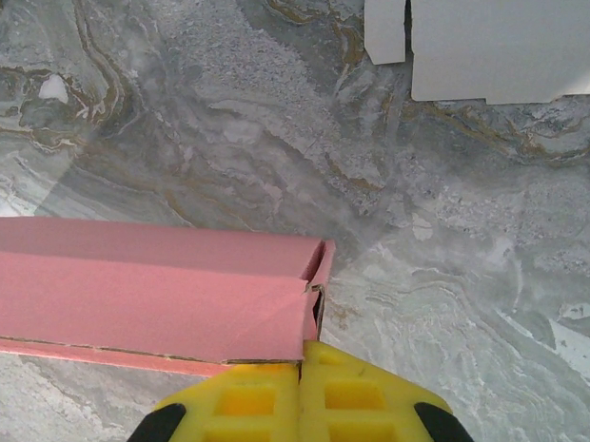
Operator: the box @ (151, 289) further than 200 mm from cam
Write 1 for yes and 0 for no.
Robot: 0
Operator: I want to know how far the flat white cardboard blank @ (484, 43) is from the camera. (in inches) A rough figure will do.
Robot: Approx. 8 in
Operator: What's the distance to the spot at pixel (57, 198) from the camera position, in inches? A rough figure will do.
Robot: Approx. 10 in
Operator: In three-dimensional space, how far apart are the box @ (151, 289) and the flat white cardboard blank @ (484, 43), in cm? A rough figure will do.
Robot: Approx. 22 cm
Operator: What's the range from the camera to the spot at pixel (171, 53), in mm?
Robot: Approx. 240 mm
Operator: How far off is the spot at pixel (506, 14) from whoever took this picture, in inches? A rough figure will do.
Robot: Approx. 8 in
